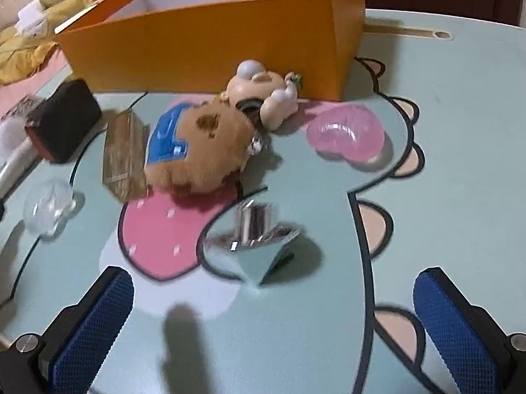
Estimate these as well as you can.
1. If you crop this photo a little at a time from the top edge, which of the figurine or the perfume bottle near (x=125, y=153) gets cut off first?
the figurine
2. Nudge the perfume bottle near (x=125, y=153) a little leftward in the picture: are the figurine and the perfume bottle near (x=125, y=153) then closer together or further apart?
further apart
3. Starting your eye at the perfume bottle near (x=125, y=153) in the image and moving it to the figurine, does your gaze move left or right?
right
4. Suppose a camera move to centre the pink dish near (x=347, y=137) is too small. Which side of centre will the pink dish near (x=347, y=137) still be on, right or left?
right
